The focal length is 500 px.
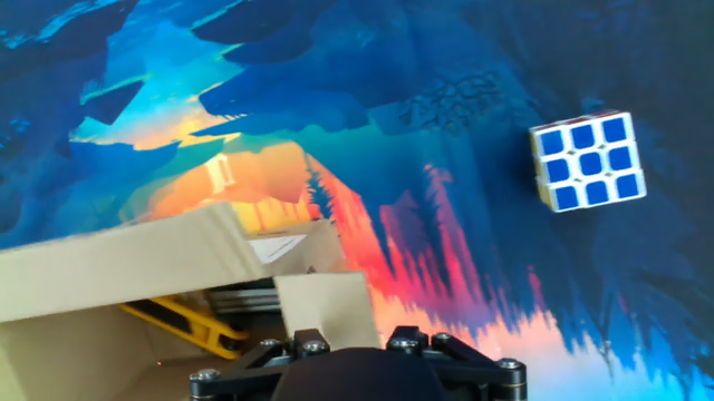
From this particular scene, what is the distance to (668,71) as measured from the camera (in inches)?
13.70

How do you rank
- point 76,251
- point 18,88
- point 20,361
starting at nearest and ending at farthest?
point 76,251
point 20,361
point 18,88

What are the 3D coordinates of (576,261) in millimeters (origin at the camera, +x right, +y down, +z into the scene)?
(164, 41, 387)

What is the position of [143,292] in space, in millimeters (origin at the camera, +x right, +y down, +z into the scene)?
(-124, 48, 288)

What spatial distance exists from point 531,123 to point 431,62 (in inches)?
3.42

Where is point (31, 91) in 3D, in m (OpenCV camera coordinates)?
(-0.297, -0.104, 0.454)

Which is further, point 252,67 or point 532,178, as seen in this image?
point 252,67

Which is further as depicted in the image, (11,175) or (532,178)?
(11,175)

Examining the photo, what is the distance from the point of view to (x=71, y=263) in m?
0.286

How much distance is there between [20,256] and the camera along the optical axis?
29.0 cm

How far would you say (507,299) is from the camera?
0.404m

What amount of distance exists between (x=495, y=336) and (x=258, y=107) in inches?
10.65

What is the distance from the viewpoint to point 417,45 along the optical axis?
379mm

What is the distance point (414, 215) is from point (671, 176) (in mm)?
186

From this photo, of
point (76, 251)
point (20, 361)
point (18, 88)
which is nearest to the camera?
point (76, 251)

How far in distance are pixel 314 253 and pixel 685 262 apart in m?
0.272

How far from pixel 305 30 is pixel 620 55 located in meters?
0.231

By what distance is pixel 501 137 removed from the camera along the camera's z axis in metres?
0.380

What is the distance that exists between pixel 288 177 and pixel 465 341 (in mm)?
200

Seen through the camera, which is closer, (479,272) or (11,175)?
(479,272)

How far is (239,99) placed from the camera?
1.365 ft

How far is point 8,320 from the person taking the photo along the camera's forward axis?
1.075 ft

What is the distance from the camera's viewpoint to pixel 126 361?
0.446 metres
